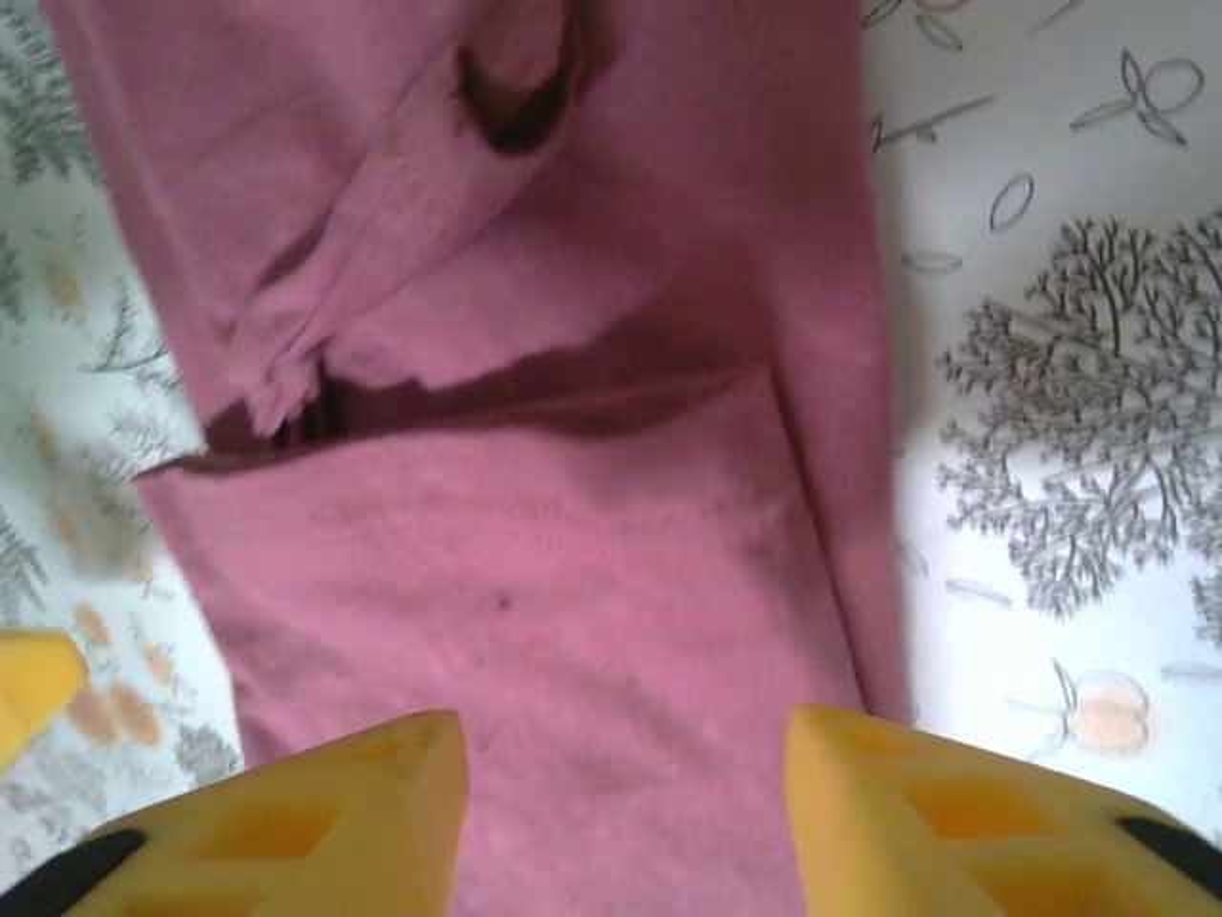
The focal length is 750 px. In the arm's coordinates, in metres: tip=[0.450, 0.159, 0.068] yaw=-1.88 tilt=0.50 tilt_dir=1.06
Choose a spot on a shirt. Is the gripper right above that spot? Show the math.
Shirt: pixel (631, 767)
Spot straight below the gripper: (724, 609)
Offset right in the picture: about -0.018 m
Offset up in the picture: about -0.039 m
Picture right, in the arm's axes = (cos(yaw), sin(yaw)) = (cos(-1.88), sin(-1.88)) = (-0.304, -0.953)
Picture up, in the arm's axes = (-sin(yaw), cos(yaw)) = (0.953, -0.304)
Move = offset right * picture right + offset up * picture up = -0.018 * (-0.304, -0.953) + (-0.039) * (0.953, -0.304) = (-0.032, 0.029) m
New position = tip + move = (0.450, 0.159) + (-0.032, 0.029) = (0.418, 0.188) m
Length of the move = sqrt((-0.032)^2 + 0.029^2) = 0.043 m
Lined up (within 0.02 m)? 0.043 >= 0.02, so no
